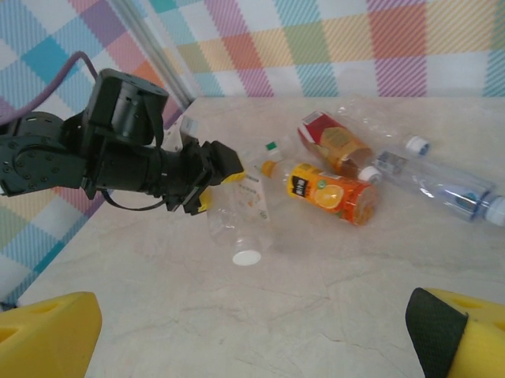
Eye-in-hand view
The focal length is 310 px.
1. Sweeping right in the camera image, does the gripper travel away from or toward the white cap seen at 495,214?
toward
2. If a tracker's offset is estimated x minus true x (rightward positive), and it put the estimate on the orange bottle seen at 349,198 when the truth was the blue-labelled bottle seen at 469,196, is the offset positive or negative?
negative
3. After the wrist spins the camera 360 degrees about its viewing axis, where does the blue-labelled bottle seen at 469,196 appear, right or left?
right
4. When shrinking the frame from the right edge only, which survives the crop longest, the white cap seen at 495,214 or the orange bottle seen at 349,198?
the orange bottle
